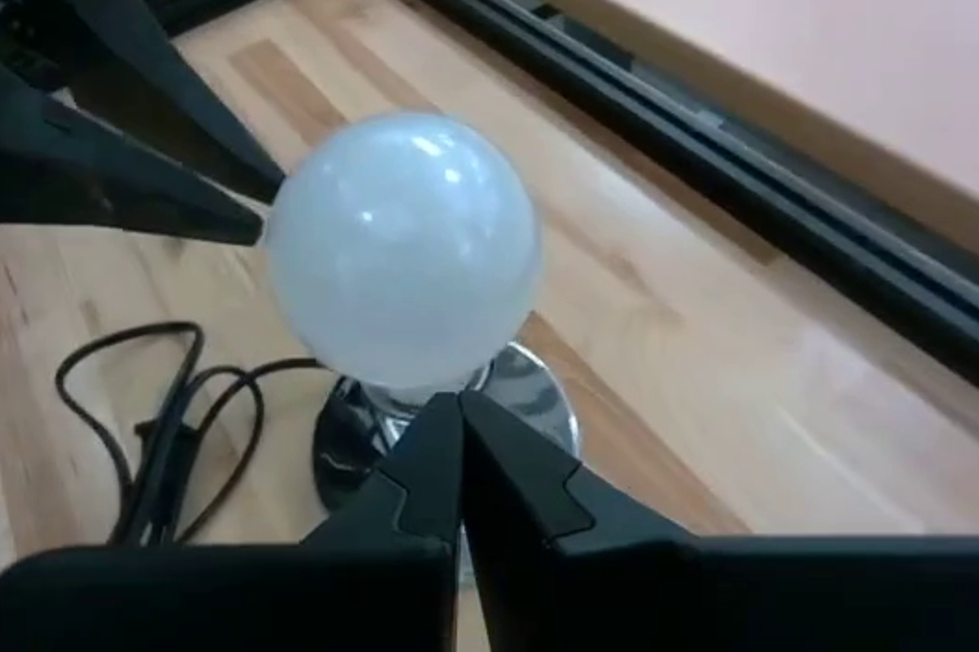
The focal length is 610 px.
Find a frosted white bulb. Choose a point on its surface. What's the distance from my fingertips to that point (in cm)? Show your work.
Where the fingertips would meet: at (477, 419), depth ~ 10.9 cm
Frosted white bulb: at (405, 223), depth ~ 12.0 cm
Forward = object depth - fingertip depth = 12.0 - 10.9 = 1.1 cm
Right of the fingertips ~ -1.3 cm
Down from the fingertips ~ -3.7 cm
Distance = sqrt(forward**2 + right**2 + down**2) = sqrt(1.1**2 + (-1.3)**2 + (-3.7)**2) = 4.1 cm
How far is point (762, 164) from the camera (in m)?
0.269
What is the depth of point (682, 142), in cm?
28.7
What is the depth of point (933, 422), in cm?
21.6
